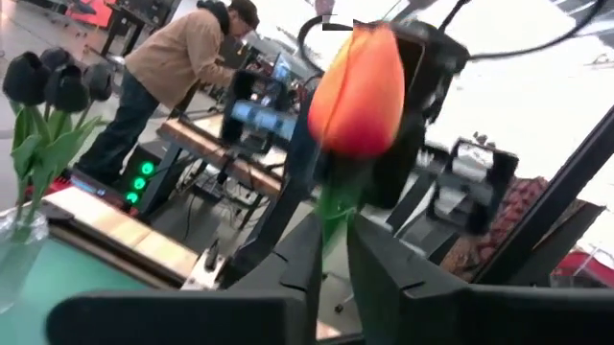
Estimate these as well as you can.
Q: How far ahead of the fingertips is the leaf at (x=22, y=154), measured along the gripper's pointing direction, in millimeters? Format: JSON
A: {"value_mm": 196}
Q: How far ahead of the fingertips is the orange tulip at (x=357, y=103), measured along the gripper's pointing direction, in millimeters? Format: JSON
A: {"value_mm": 16}
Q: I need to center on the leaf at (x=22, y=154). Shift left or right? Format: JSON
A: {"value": "left"}
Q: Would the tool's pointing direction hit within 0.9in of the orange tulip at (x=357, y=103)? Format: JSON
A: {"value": false}
